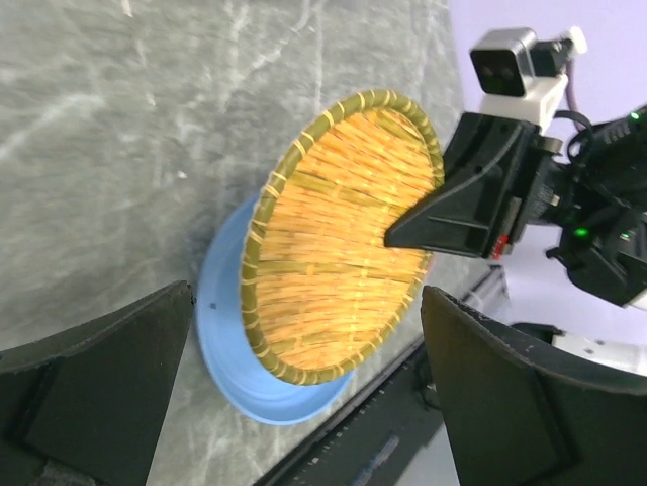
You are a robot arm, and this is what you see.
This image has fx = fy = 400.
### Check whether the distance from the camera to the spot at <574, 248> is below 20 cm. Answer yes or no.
no

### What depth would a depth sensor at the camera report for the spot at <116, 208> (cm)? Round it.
26

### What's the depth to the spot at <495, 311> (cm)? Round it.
77

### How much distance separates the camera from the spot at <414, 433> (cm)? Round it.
51

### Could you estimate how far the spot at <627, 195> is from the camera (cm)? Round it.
30

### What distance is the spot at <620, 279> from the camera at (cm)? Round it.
32

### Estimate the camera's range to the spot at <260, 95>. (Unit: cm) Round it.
35

